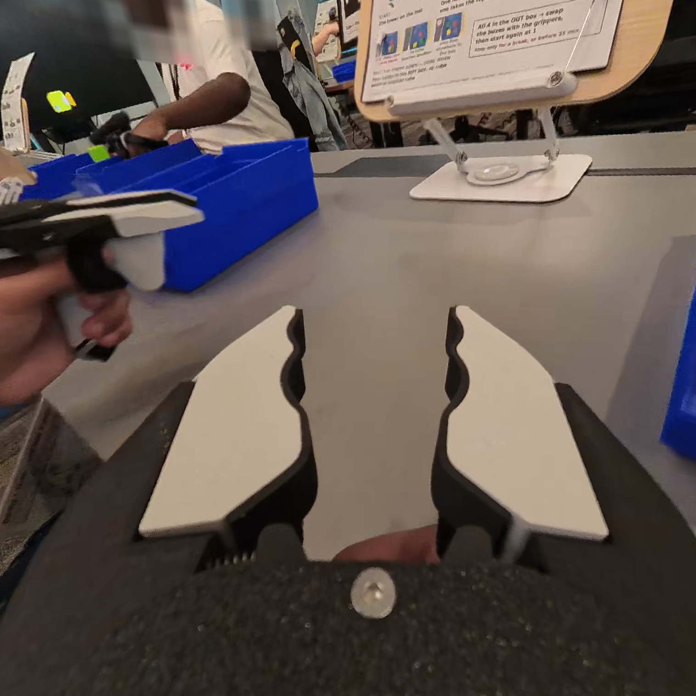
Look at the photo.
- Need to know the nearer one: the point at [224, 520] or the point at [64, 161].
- the point at [224, 520]
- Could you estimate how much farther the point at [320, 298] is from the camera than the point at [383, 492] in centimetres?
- about 18.0cm
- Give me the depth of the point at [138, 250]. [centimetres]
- about 27.2cm
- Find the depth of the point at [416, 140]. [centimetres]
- about 361.2cm
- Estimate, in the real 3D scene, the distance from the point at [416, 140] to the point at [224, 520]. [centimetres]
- about 419.1cm
